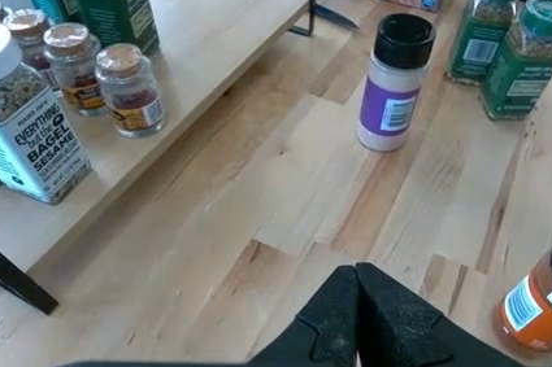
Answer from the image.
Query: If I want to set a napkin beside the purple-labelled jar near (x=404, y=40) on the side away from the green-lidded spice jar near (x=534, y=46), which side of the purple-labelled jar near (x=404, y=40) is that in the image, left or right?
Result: Left.
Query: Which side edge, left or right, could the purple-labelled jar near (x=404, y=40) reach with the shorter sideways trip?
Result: Right.
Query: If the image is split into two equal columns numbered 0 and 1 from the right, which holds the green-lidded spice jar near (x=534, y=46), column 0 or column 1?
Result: Column 0.
